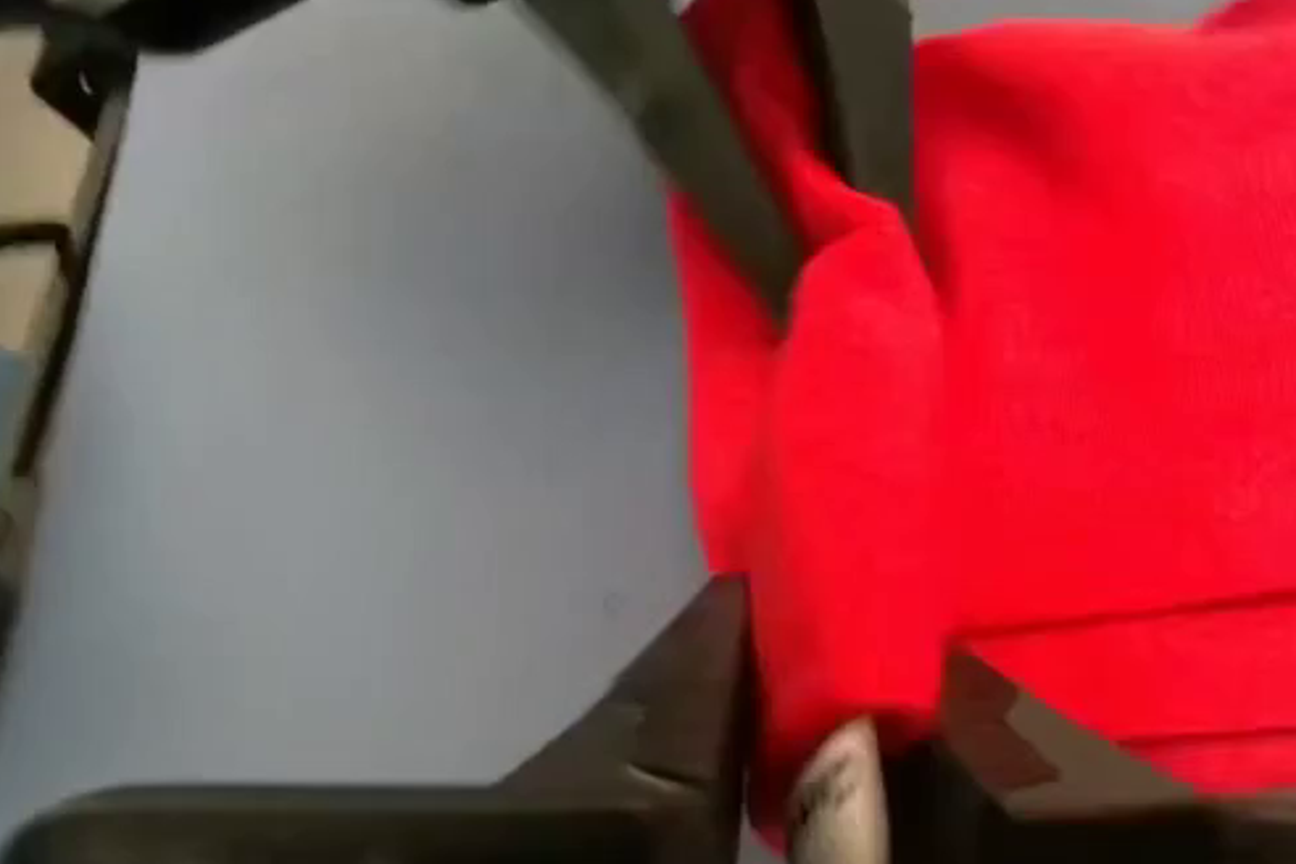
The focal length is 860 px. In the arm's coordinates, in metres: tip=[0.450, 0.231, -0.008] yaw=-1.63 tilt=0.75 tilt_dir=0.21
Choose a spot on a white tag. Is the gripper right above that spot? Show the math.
White tag: at (825, 804)
Where the gripper would land: (794, 603)
Error right in the picture ≈ 0.006 m
Error up in the picture ≈ -0.024 m
Picture right, in the arm's axes = (cos(yaw), sin(yaw)) = (cos(-1.63), sin(-1.63)) = (-0.059, -0.998)
Picture up, in the arm's axes = (-sin(yaw), cos(yaw)) = (0.998, -0.059)
Move = error right · picture right + error up · picture up = 0.006 · (-0.059, -0.998) + (-0.024) · (0.998, -0.059) = (-0.024, -0.005) m
New position = tip + move = (0.450, 0.231) + (-0.024, -0.005) = (0.426, 0.226) m
Distance to move = √((-0.024)² + (-0.005)²) = 0.025 m
Lined up (within 0.02 m)? 0.025 ≥ 0.02, so no
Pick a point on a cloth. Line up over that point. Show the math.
Cloth: at (1131, 327)
Where the gripper would land: (794, 603)
Error right in the picture ≈ 0.046 m
Error up in the picture ≈ 0.035 m
Picture right, in the arm's axes = (cos(yaw), sin(yaw)) = (cos(-1.63), sin(-1.63)) = (-0.059, -0.998)
Picture up, in the arm's axes = (-sin(yaw), cos(yaw)) = (0.998, -0.059)
Move = error right · picture right + error up · picture up = 0.046 · (-0.059, -0.998) + 0.035 · (0.998, -0.059) = (0.032, -0.048) m
New position = tip + move = (0.450, 0.231) + (0.032, -0.048) = (0.482, 0.183) m
Distance to move = √(0.032² + (-0.048)²) = 0.058 m
Lined up before moving (within 0.02 m)? 0.058 ≥ 0.02, so no
